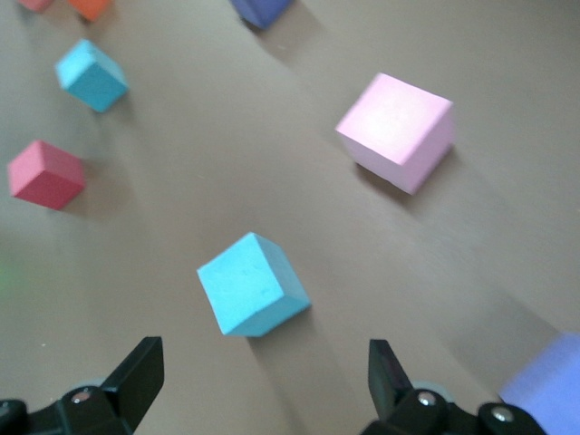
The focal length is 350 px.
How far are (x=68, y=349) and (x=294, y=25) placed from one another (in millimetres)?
474

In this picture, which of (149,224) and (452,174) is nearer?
(452,174)

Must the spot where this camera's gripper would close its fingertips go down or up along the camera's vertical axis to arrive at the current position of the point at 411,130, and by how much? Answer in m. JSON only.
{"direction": "up", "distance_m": 0.125}

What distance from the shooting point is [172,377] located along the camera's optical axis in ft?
1.130

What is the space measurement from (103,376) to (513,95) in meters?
0.489

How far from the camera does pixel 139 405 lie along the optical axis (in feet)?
0.415

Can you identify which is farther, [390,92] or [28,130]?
[28,130]

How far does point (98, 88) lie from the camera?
50.7 cm

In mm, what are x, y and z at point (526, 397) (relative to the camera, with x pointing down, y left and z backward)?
(96, -127, -188)

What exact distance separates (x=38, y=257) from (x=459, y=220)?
538mm

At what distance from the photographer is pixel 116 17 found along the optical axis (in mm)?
607

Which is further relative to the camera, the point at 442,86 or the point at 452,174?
the point at 442,86

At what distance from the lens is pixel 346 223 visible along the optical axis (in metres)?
0.321

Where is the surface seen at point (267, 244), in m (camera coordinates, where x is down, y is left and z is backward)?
(0.022, 0.021, -0.306)

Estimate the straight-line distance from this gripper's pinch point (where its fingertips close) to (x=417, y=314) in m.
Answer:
0.155

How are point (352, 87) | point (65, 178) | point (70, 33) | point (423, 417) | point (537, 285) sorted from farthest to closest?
point (70, 33) > point (65, 178) > point (352, 87) > point (537, 285) > point (423, 417)

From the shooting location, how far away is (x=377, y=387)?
132 mm

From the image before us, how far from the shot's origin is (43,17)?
2.377 feet

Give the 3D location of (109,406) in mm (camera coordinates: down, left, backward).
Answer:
(56, 55, -104)

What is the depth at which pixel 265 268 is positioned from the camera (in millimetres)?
273

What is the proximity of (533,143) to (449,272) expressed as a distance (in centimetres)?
12.4

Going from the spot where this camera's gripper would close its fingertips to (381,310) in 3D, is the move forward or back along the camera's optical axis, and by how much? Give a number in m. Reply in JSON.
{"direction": "forward", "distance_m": 0.122}

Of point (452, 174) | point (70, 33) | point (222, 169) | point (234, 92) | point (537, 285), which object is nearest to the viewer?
point (537, 285)

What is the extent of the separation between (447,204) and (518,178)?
5.6 centimetres

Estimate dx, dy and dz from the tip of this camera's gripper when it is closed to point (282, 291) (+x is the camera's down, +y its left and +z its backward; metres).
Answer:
(-0.006, -0.003, -0.099)

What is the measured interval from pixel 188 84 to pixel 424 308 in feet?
1.322

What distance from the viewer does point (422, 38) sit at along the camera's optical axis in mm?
348
